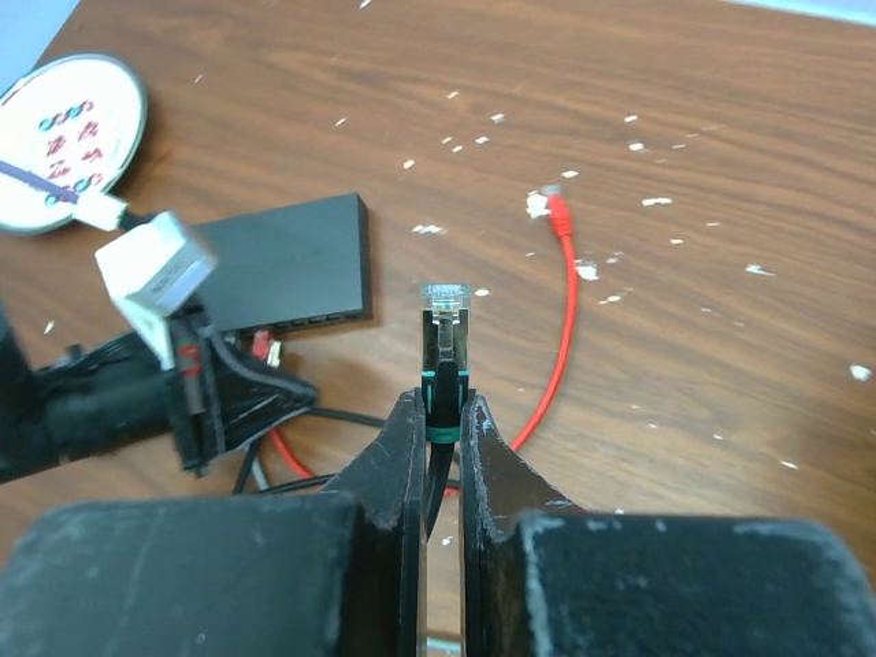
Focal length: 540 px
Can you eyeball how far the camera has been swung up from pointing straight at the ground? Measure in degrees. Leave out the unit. 21
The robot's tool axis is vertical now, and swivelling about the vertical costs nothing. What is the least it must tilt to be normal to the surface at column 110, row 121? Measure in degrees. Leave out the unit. 8
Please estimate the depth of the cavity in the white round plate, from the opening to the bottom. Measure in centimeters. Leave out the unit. 1.3
